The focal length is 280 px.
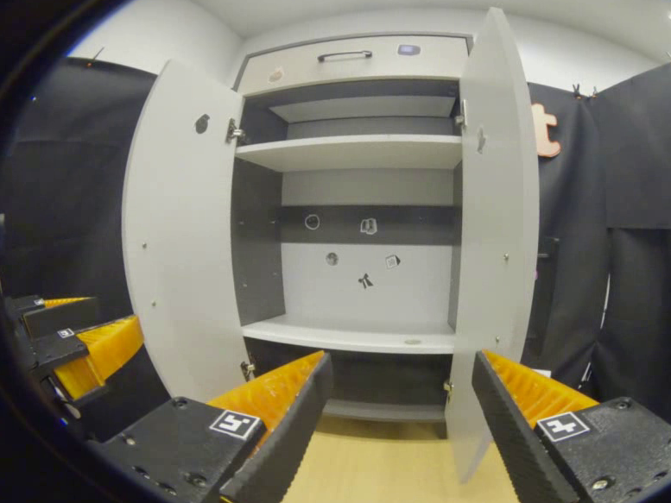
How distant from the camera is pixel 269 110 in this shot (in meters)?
0.626

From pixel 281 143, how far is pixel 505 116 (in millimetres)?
407

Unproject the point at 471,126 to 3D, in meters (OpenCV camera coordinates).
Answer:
(0.197, -0.221, 0.345)

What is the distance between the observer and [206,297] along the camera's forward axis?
482 millimetres

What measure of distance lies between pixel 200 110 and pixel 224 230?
275 millimetres

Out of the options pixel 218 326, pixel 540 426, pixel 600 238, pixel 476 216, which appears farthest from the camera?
pixel 600 238

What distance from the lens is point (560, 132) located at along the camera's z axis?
2.476 ft

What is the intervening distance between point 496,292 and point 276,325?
22.29 inches

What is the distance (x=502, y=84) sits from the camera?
19.1cm

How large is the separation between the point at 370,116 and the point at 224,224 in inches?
19.75

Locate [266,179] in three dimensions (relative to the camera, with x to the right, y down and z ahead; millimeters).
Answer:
(-194, -216, 710)

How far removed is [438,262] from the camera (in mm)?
758

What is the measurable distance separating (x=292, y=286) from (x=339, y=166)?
1.446 feet

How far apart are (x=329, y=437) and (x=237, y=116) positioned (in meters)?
0.950

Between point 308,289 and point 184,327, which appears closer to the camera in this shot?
point 184,327

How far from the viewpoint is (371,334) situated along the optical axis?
0.625 m

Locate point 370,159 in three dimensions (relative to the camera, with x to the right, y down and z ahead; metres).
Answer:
(0.074, -0.242, 0.605)

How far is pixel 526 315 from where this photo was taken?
19.0 centimetres

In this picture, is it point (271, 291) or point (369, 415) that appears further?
point (271, 291)

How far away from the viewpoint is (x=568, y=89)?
0.709 meters

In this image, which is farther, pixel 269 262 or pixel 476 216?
pixel 269 262

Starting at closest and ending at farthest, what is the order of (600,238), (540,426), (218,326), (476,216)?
(540,426) → (476,216) → (218,326) → (600,238)

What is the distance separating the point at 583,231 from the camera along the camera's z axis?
75.7 centimetres
